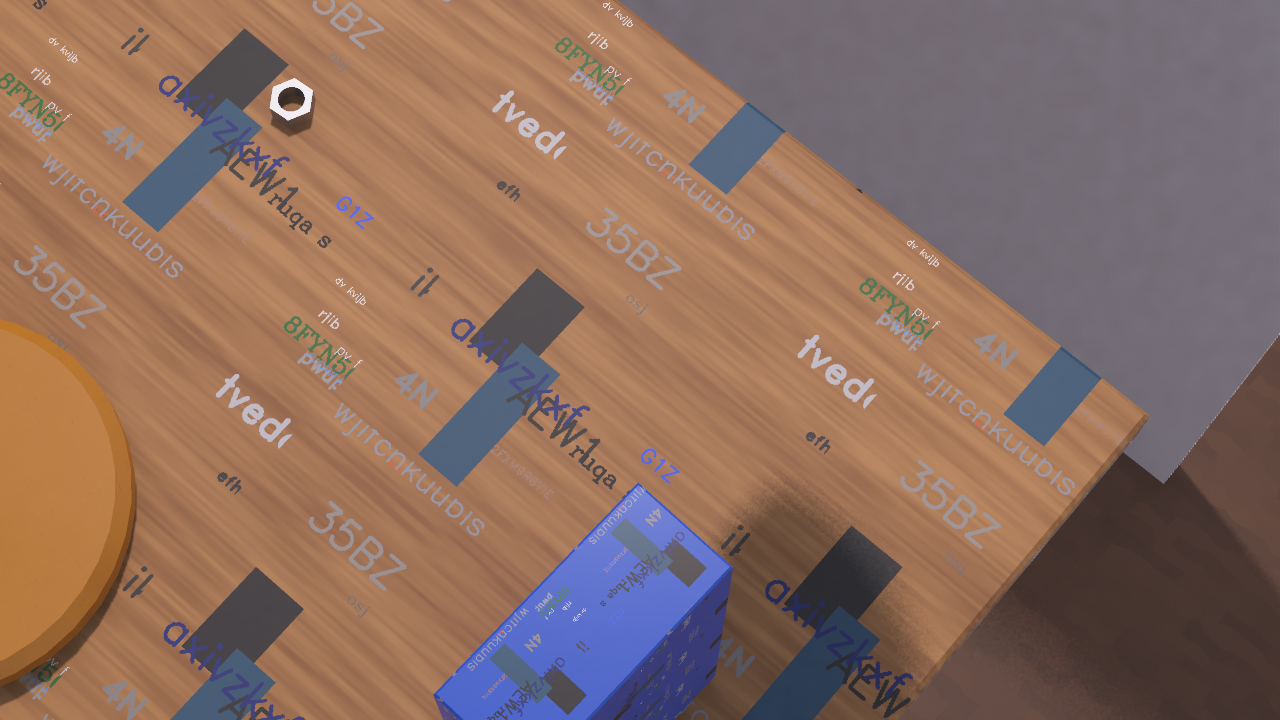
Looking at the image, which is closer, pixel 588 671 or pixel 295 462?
pixel 588 671

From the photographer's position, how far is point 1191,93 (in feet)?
4.414

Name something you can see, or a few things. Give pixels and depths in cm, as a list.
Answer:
- nut (287, 92): 95.6 cm

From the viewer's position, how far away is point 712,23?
1750mm

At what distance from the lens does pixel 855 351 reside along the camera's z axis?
3.038ft

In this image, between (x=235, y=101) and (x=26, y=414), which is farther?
(x=235, y=101)

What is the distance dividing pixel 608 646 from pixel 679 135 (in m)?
0.296

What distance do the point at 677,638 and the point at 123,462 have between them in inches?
10.30

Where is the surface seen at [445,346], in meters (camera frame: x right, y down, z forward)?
(-0.075, -0.005, 0.926)

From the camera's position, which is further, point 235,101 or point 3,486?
point 235,101

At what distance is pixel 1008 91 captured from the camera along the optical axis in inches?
59.11

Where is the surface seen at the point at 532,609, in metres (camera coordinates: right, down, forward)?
(-0.032, 0.075, 0.722)

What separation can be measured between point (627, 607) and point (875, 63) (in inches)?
37.00

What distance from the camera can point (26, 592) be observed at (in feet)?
2.874

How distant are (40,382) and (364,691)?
6.66 inches

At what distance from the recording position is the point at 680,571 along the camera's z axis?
72.6 centimetres

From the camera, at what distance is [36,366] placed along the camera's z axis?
2.966 feet

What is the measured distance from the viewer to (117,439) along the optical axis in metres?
0.898
